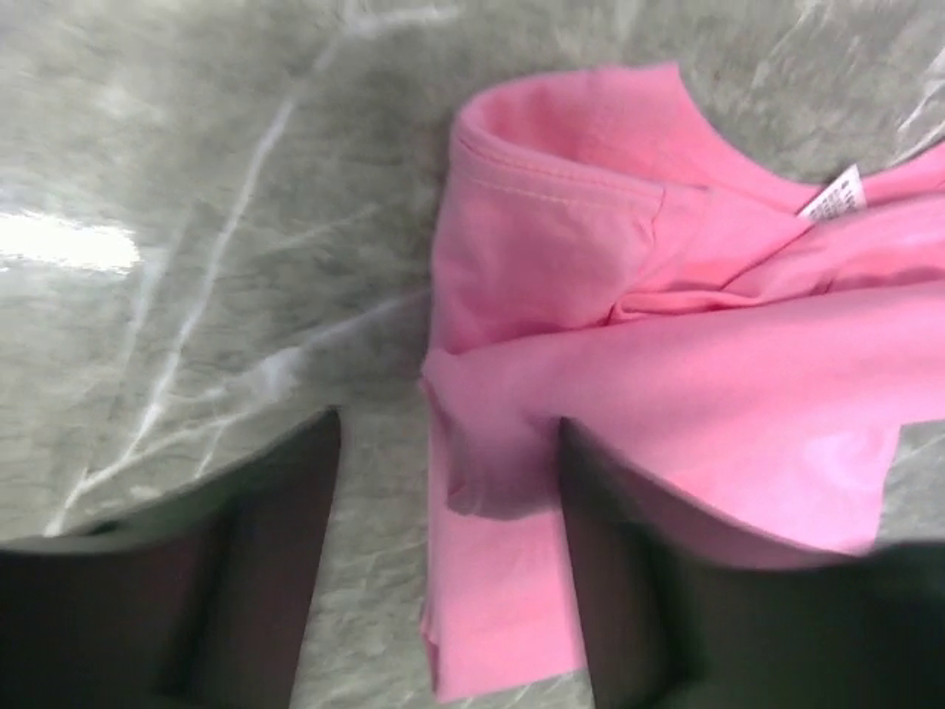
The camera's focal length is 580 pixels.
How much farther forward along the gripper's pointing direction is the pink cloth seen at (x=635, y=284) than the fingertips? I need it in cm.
4 cm
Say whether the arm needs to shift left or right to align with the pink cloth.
Right
